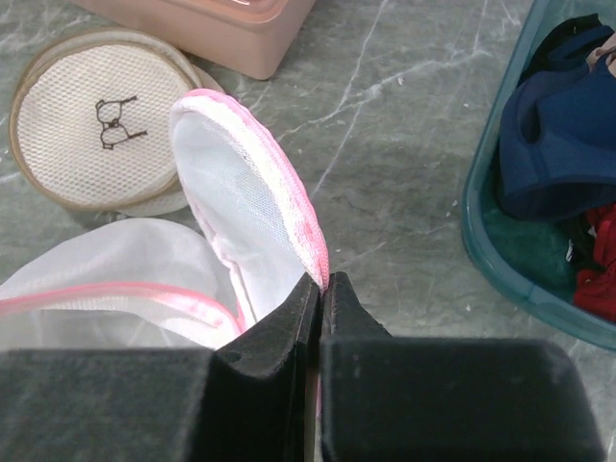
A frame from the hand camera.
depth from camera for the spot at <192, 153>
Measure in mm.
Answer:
I'd estimate 187 mm.
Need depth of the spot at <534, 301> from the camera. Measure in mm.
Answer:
Looks like 302 mm.
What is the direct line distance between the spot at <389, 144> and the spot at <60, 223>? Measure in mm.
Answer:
It comes to 320 mm.
